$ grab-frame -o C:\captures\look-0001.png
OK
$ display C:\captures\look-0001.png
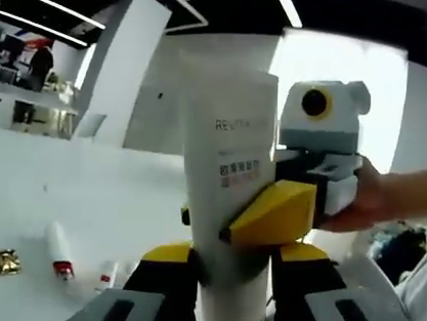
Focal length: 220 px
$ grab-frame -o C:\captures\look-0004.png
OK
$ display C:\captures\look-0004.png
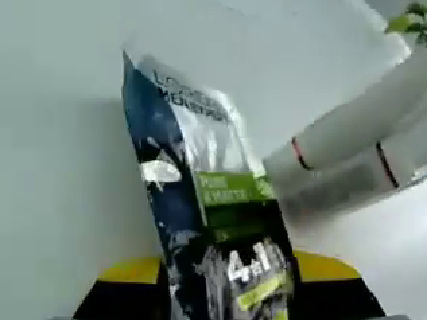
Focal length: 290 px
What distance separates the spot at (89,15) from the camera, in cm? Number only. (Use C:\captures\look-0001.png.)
341
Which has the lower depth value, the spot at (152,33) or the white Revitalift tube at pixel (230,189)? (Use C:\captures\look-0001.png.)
white Revitalift tube at pixel (230,189)
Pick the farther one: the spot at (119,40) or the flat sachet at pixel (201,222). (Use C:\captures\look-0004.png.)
spot at (119,40)
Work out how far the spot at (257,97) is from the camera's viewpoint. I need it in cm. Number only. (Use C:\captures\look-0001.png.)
9
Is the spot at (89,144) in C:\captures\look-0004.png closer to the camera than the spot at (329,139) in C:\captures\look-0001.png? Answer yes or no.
yes
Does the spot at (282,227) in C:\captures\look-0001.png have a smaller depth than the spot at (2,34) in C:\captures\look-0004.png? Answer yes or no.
yes
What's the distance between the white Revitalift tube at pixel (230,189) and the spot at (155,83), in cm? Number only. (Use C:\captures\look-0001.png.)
388
